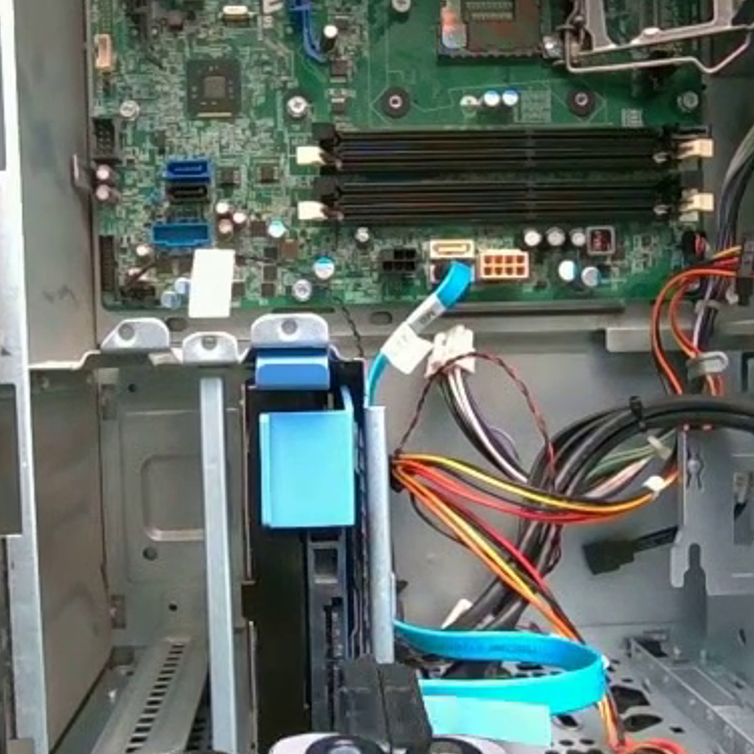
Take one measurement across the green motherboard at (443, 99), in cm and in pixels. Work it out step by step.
Real size ≈ 24.0 cm
Edges: (92, 103), (699, 97)
Size in the image = √((699 − 92)² + (103 − 97)²) = 607 px
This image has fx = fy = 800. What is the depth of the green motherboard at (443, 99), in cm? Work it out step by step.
Distance from the camera = focal length × real size / size in the image = 800 × 24.0 / 607 = 31.6 cm
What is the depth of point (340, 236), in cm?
31.3
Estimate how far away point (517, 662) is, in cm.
23.9
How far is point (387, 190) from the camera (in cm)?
30.8
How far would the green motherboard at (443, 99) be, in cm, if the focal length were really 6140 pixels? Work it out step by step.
Distance from the camera = focal length × real size / size in the image = 6140 × 24.0 / 607 = 242.8 cm
